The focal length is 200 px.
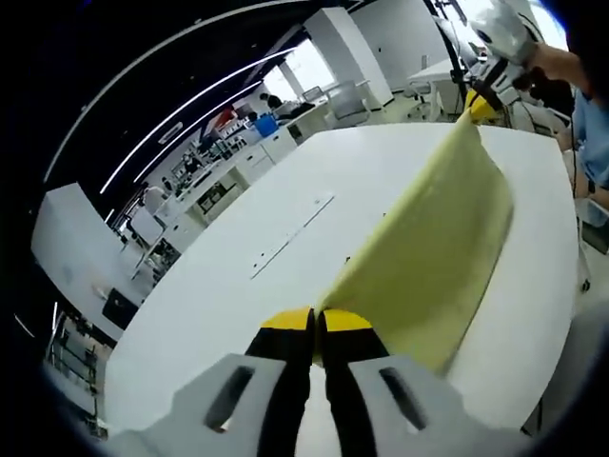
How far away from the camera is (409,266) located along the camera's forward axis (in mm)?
125

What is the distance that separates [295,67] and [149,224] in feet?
17.698

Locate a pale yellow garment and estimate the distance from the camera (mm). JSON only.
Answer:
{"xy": [438, 239], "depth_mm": 131}

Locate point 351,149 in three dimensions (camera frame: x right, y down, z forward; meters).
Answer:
(0.135, -0.270, 0.677)

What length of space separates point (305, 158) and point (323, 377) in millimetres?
794

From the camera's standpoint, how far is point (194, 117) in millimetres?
4452

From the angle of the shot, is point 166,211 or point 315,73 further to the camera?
point 315,73

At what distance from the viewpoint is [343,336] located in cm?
8.3

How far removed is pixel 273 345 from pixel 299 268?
12.68 inches

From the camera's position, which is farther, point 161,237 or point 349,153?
point 161,237

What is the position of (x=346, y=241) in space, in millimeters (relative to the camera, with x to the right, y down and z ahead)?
(63, 32, 381)

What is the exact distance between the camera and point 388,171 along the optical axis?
0.468 m

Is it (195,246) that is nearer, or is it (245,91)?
(195,246)

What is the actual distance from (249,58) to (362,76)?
3009mm

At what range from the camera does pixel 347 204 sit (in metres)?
0.460

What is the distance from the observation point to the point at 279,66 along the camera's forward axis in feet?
15.350

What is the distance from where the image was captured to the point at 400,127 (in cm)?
62.1

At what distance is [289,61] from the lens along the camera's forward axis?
4373mm
